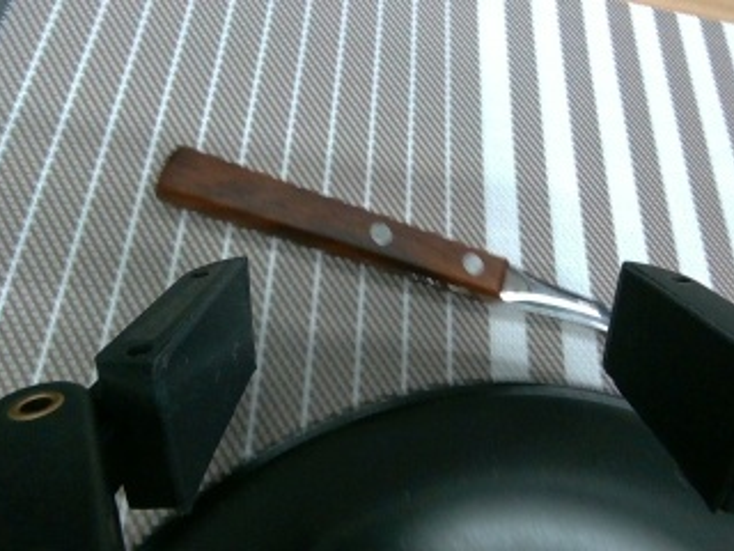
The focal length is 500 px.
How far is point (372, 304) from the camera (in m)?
0.140
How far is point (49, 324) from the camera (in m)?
0.123
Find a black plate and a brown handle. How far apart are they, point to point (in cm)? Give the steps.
Black plate: pixel (492, 464), depth ~ 11.2 cm
Brown handle: pixel (205, 184), depth ~ 13.4 cm
Difference across the image ~ 9.9 cm
Depth difference = 13.4 - 11.2 = 2.2 cm
Total distance = sqrt(difference across the image**2 + depth difference**2) = sqrt(9.9**2 + 2.2**2) = 10.1 cm
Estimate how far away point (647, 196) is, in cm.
17.3
